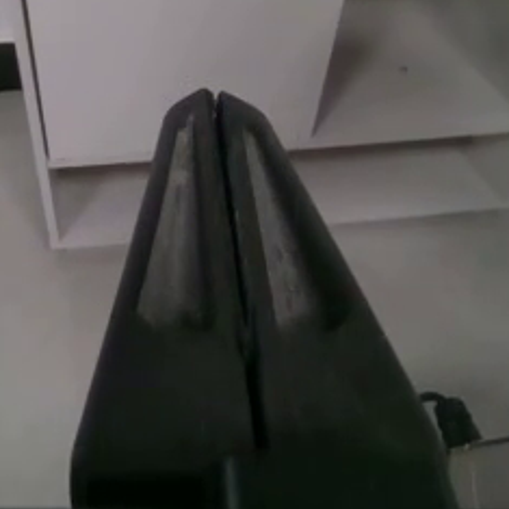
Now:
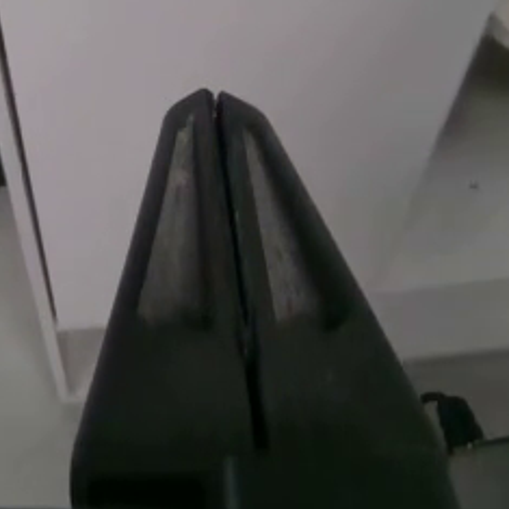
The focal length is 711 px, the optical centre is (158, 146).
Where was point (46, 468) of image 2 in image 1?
[37, 301]
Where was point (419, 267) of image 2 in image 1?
[351, 127]
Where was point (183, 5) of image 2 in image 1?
out of view
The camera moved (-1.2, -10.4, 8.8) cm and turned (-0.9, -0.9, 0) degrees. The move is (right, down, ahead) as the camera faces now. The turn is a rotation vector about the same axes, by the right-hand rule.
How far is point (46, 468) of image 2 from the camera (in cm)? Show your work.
Match in image 1: (37, 301)
Lens distortion: small
Corrected for the turn = (37, 301) rotated by (0.9, 0.9, 0) degrees = (49, 289)
Disparity in y = 289 - 468 = -179 px
Pixels from centre = 289 - 146 = 143 px
Depth = (focal length · move down - pixels from centre · move ahead) / disparity = (711 · (-10.4) - 143 · 8.8) / (-179) = (-7394.4 - 1258.4) / (-179) = -8652.8 / (-179) = 48.3 cm
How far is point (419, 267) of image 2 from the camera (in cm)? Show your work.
Match in image 1: (351, 127)
Lens distortion: small
Corrected for the turn = (351, 127) rotated by (0.9, 0.9, 0) degrees = (363, 116)
Disparity in y = 116 - 267 = -151 px
Pixels from centre = 116 - 146 = -30 px
Depth = (focal length · move down - pixels from centre · move ahead) / disparity = (711 · (-10.4) - (-30) · 8.8) / (-151) = (-7394.4 - (-264)) / (-151) = -7130.4 / (-151) = 47.2 cm
